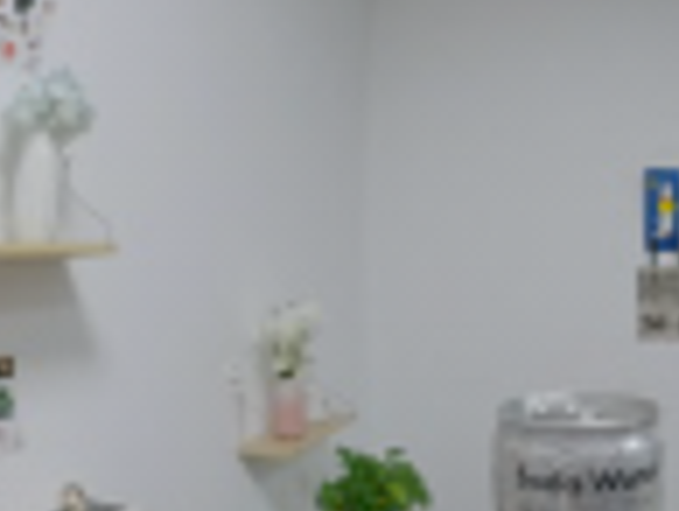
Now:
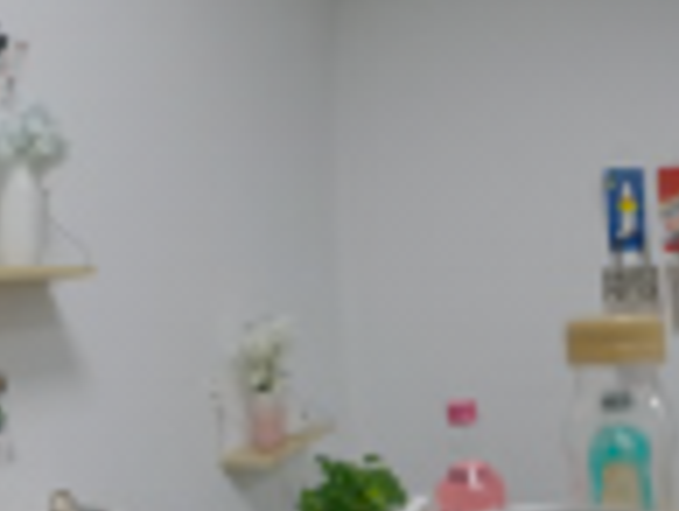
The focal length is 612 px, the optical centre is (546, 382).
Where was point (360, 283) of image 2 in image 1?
[387, 269]
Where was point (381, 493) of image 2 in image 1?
[403, 489]
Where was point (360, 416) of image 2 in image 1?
[380, 405]
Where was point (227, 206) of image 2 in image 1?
[257, 184]
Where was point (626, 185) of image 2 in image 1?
[667, 185]
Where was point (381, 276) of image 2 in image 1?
[409, 263]
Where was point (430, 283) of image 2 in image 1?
[460, 274]
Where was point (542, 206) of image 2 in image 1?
[579, 202]
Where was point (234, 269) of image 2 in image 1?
[261, 250]
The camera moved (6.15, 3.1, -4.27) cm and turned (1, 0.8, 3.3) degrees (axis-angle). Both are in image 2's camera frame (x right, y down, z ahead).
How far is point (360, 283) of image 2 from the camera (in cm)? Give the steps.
Same point in image 1: (387, 269)
Lens distortion: too large to triangulate
Depth by eye ≈ 205.9 cm
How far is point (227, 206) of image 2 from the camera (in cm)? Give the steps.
Same point in image 1: (257, 184)
Lens distortion: too large to triangulate
Depth by eye ≈ 135.7 cm
